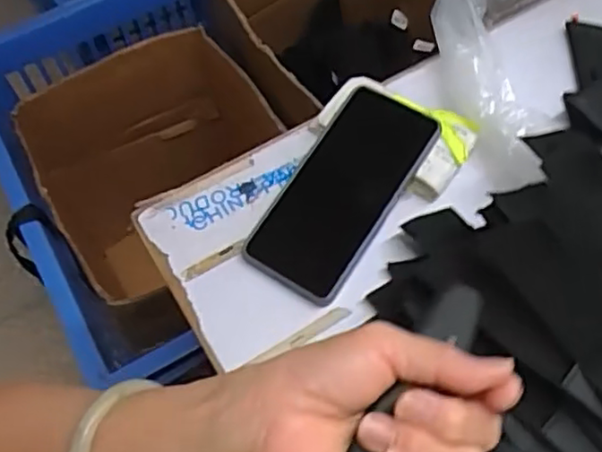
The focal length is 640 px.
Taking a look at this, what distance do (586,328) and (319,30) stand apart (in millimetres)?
1057

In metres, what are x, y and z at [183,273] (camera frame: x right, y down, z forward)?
(-0.085, 0.034, 0.467)

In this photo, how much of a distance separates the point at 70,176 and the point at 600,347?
39.13 inches

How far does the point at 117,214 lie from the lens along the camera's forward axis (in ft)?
4.096

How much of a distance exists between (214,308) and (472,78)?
0.275 meters

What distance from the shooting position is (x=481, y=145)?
48.9 cm

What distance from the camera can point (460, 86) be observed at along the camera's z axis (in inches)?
20.38

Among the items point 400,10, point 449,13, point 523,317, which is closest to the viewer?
point 523,317

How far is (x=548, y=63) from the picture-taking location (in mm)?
564

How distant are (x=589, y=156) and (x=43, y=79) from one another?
2.847 feet

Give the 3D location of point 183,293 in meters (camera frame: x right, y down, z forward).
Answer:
(-0.084, 0.049, 0.461)

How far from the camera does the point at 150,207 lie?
493 millimetres

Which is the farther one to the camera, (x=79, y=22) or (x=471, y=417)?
(x=79, y=22)

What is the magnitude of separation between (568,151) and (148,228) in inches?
12.10

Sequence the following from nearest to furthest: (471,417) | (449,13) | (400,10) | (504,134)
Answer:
(471,417)
(504,134)
(449,13)
(400,10)

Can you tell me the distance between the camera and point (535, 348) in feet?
1.148

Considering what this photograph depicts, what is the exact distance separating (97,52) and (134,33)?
3.60 inches

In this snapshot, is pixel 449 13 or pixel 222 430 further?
pixel 449 13

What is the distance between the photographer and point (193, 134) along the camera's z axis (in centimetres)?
124.0

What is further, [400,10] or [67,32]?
[400,10]

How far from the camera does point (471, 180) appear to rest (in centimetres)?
49.5

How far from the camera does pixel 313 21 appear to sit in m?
1.283

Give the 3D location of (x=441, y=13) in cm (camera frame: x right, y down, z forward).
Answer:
(11.7, -17.7, 52.6)
